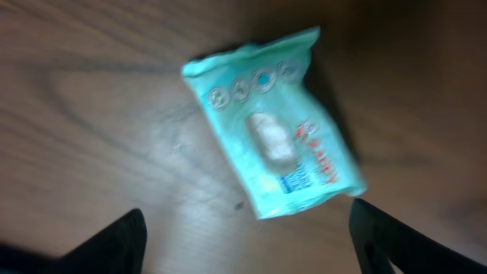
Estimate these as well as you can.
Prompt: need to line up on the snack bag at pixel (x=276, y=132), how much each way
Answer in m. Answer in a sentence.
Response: Lining up the fingers on the snack bag means moving them 0.021m to the right and 0.010m up.

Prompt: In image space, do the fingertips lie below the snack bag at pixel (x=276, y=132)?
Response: Yes.

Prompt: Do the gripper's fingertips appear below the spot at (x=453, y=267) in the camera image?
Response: No.

